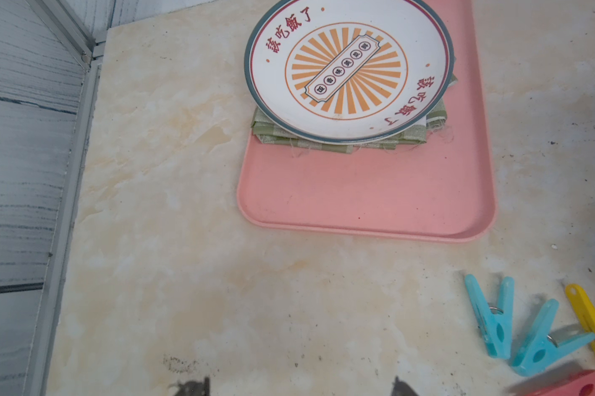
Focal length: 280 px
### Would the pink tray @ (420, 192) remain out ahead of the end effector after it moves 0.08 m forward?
yes

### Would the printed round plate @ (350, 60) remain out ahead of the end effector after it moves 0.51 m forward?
no

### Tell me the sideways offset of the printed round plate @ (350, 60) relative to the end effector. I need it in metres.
0.067 m right

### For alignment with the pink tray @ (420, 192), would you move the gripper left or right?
right

